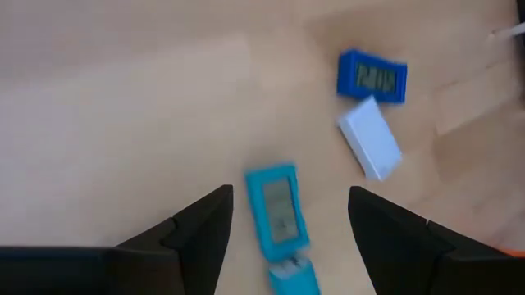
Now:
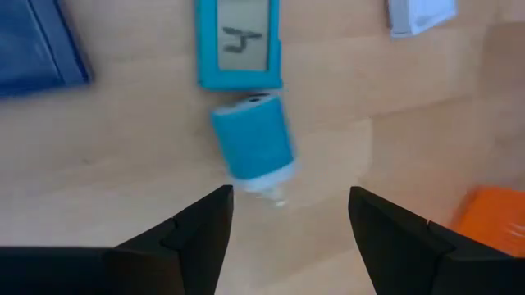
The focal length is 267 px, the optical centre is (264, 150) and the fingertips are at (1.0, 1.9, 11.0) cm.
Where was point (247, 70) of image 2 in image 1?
[288, 237]
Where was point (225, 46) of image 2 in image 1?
[274, 225]
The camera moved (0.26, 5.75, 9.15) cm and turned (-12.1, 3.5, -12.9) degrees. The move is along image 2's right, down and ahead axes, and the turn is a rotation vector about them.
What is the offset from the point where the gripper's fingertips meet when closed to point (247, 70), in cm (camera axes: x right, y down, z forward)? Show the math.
In image 1: (288, 237)
Lens distortion: small
Corrected for the turn = (288, 237) rotated by (12.1, -3.5, 12.9) degrees = (258, 179)
Shift in y = 179 - 70 = 109 px
Pixels from centre = 179 - 150 = 29 px
Depth = (focal length · move down - pixels from centre · move ahead) / shift = (267 · 5.75 - 29 · 9.15) / 109 = (1535.25 - 265.35) / 109 = 1269.9 / 109 = 11.7 cm
Right of the camera = (x - centre x) · depth / focal length = (247 - 264) · 11.7 / 267 = -0.7 cm
Down from the camera = (y - centre y) · depth / focal length = (70 - 150) · 11.7 / 267 = -3.5 cm
Offset = (right, down, depth) - fingertips = (-0.7, -3.5, 11.7) - (1.0, 1.9, 11.0) = (-1.7, -5.4, 0.7) cm
Is that point where the fingertips would close? no
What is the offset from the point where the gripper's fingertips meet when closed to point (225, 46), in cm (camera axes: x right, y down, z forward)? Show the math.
In image 1: (274, 225)
Lens distortion: small
Corrected for the turn = (274, 225) rotated by (12.1, -3.5, 12.9) degrees = (247, 166)
Shift in y = 166 - 46 = 120 px
Pixels from centre = 166 - 150 = 16 px
Depth = (focal length · move down - pixels from centre · move ahead) / shift = (267 · 5.75 - 16 · 9.15) / 120 = (1535.25 - 146.4) / 120 = 1388.85 / 120 = 11.6 cm
Right of the camera = (x - centre x) · depth / focal length = (225 - 264) · 11.6 / 267 = -1.7 cm
Down from the camera = (y - centre y) · depth / focal length = (46 - 150) · 11.6 / 267 = -4.5 cm
Offset = (right, down, depth) - fingertips = (-1.7, -4.5, 11.6) - (1.0, 1.9, 11.0) = (-2.7, -6.4, 0.6) cm
Is that point where the fingertips would close? no
